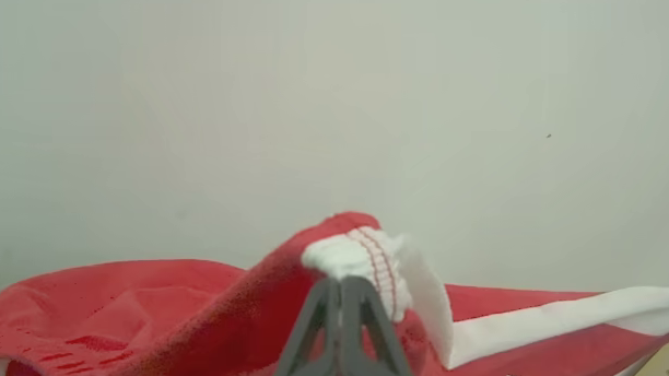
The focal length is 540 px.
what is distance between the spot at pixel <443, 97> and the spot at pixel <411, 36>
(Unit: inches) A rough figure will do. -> 3 in.
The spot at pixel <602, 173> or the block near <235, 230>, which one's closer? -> Not visible.
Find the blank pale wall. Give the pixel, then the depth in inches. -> <179, 27>, 16 in
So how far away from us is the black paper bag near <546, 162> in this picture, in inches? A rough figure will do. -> Black paper bag not found.
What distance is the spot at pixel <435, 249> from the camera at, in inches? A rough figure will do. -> 26 in.
